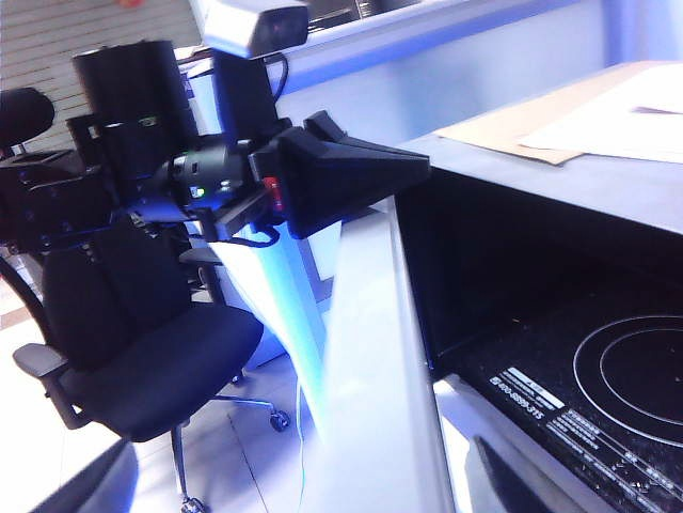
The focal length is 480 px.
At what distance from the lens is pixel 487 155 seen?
329 millimetres

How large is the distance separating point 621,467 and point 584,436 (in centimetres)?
3.4

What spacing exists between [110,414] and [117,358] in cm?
22.2

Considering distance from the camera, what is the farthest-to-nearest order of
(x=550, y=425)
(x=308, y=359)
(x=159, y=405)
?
(x=159, y=405) > (x=308, y=359) > (x=550, y=425)

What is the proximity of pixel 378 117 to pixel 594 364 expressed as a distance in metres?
0.36

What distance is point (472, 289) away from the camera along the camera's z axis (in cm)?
45.9

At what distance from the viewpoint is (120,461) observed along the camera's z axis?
86mm

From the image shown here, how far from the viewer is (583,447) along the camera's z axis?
1.194 feet

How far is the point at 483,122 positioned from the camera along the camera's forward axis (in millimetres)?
400

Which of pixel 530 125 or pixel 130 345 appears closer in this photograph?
pixel 530 125

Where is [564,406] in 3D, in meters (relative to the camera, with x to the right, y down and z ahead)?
(0.177, 0.124, 0.400)

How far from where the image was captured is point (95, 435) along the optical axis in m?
1.59

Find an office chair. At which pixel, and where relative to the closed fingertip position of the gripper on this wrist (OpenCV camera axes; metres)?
[139, 342], offset (-0.588, 0.214, 1.299)

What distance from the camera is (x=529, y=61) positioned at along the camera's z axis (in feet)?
2.19

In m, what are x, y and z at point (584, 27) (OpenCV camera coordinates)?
(0.332, -0.319, 0.685)

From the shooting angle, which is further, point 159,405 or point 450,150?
point 159,405

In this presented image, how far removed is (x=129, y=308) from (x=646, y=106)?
1340 millimetres

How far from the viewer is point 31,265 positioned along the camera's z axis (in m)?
1.24
